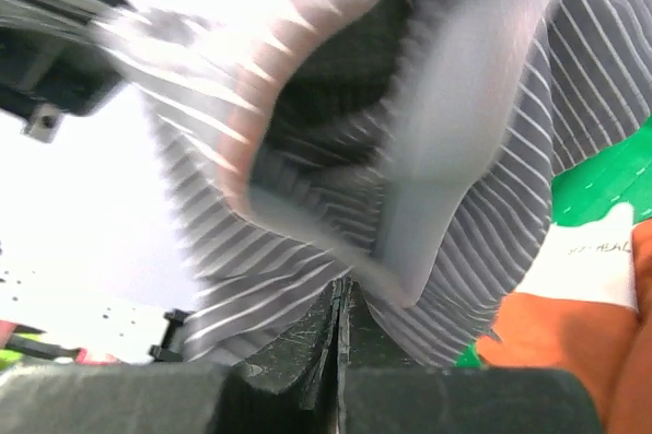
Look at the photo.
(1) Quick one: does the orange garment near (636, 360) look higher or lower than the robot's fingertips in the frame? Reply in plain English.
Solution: In the frame, the orange garment near (636, 360) appears lower than the robot's fingertips.
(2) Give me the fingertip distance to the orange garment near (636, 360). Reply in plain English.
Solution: The distance separating the orange garment near (636, 360) from the fingertips is 6.5 in.
